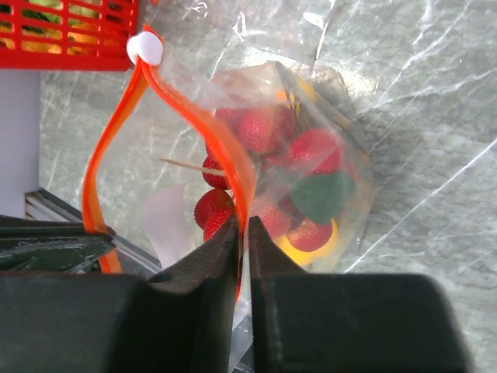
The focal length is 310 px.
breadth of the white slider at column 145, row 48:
19 millimeters
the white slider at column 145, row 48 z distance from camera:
156 millimeters
